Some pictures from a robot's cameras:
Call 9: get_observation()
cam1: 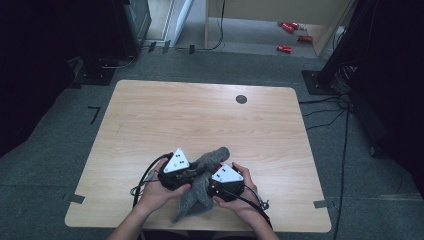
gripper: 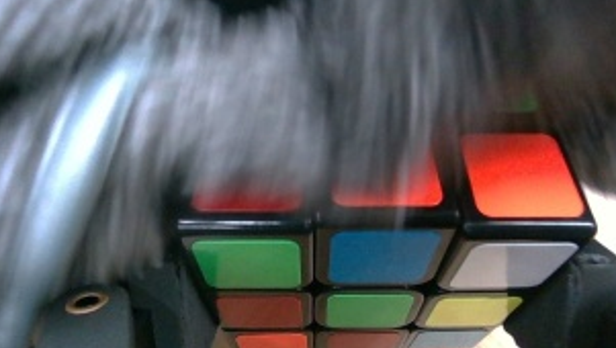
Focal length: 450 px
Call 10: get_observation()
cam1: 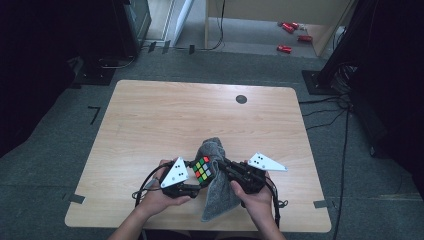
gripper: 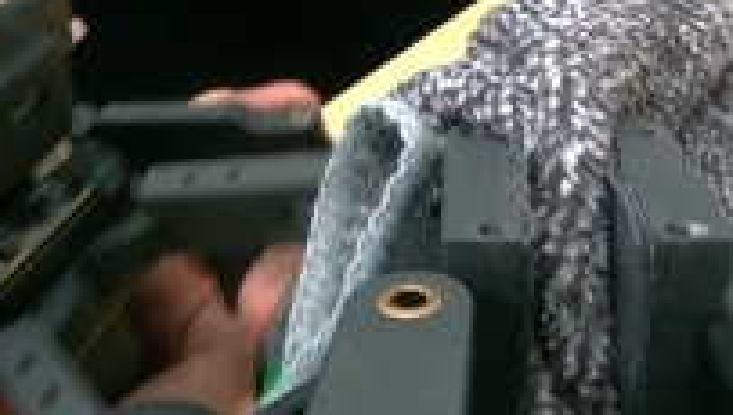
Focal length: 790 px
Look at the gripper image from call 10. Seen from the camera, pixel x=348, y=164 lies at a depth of 10.8 centimetres.
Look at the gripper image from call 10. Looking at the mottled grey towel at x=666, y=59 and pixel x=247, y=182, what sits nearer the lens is the mottled grey towel at x=666, y=59.
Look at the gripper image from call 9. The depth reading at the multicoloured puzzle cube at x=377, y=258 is 7.3 centimetres.
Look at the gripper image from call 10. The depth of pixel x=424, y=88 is 10.2 centimetres.
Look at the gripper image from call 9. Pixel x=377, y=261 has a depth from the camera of 7.3 centimetres.
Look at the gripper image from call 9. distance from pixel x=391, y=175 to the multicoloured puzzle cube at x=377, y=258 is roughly 1.5 centimetres
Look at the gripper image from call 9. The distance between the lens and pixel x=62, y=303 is 6.4 centimetres.
